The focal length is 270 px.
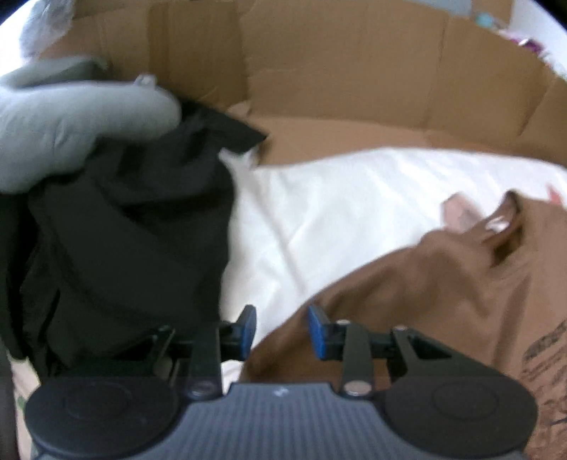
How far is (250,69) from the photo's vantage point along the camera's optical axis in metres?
0.324

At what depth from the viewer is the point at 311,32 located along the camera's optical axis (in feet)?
0.871

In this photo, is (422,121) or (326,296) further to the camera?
(422,121)

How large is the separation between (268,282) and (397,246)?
4.74 inches

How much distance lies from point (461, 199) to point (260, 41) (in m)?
0.335

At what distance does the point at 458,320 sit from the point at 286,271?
0.486 feet

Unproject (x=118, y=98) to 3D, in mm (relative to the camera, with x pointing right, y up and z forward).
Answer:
(-140, 130, 162)

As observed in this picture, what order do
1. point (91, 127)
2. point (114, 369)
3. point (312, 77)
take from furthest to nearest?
point (312, 77)
point (91, 127)
point (114, 369)

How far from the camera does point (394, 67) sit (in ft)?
0.947

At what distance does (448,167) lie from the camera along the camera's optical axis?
0.934ft

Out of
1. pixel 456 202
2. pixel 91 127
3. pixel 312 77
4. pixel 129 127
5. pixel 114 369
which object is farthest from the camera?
pixel 312 77

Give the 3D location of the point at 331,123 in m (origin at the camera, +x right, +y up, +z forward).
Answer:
(0.075, 0.202, 0.376)

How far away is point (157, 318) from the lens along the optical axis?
15.6cm

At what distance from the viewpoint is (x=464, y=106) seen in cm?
30.4

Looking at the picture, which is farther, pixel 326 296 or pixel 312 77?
pixel 312 77

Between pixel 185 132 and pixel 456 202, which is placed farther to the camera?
pixel 456 202

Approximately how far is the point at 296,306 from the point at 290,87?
1.085 feet

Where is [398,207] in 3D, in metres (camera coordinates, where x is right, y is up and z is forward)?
(0.116, 0.044, 0.247)

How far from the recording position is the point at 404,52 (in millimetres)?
265

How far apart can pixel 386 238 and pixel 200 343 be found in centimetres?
19.5

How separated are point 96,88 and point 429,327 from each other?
1.100 feet

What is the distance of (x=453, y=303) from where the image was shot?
17.6cm

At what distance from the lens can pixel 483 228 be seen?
0.214 meters
